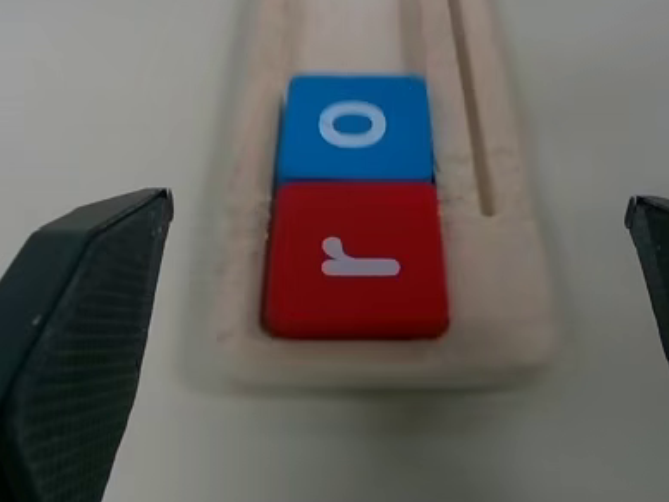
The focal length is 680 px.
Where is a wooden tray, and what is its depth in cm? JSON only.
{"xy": [380, 342], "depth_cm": 12.3}
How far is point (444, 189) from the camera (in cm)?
14.8
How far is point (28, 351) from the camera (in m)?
0.06
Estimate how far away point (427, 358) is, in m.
0.12
